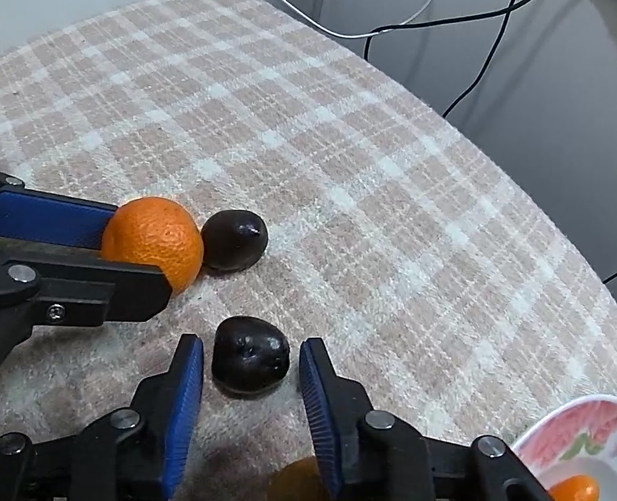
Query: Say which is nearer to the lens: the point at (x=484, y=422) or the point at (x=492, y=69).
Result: The point at (x=484, y=422), it seems.
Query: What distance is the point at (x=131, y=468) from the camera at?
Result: It's about 6.0 centimetres away.
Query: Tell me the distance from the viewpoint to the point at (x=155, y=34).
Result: Estimated at 22.8 centimetres.
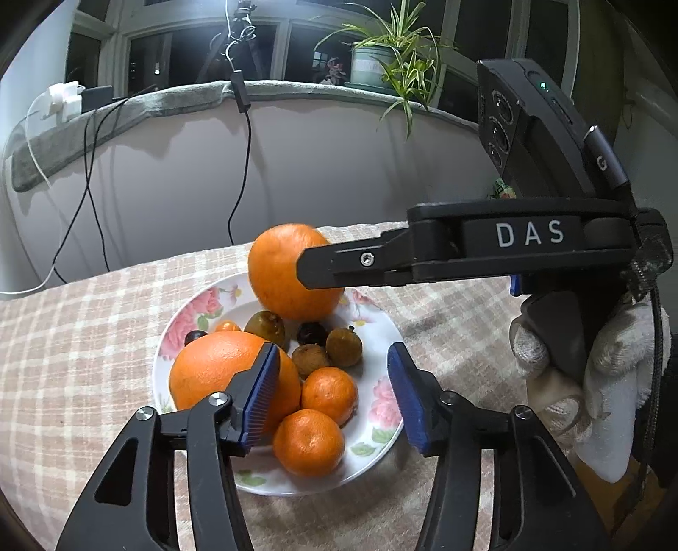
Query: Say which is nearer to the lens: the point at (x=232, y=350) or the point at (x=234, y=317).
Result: The point at (x=232, y=350), it seems.
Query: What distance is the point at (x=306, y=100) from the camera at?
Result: It's about 34.2 centimetres away.
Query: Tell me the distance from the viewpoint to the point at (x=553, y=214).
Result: Estimated at 4.8 centimetres.
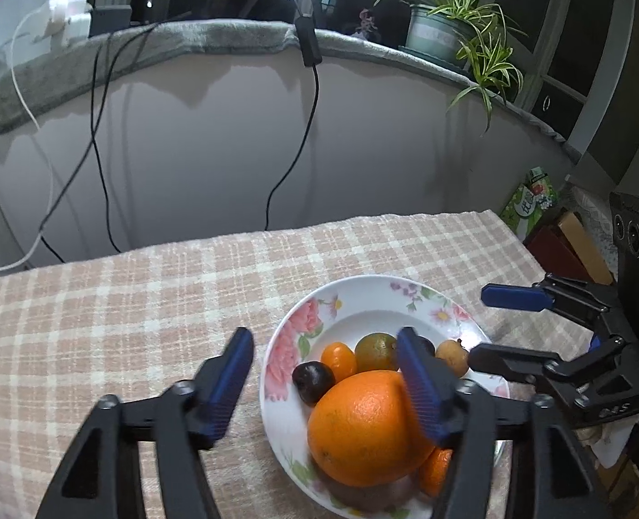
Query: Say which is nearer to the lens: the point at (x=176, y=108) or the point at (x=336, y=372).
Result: The point at (x=336, y=372), it seems.
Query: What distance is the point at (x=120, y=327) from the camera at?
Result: It's about 16.9 centimetres away.
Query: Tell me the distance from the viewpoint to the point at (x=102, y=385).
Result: Estimated at 13.5 centimetres.
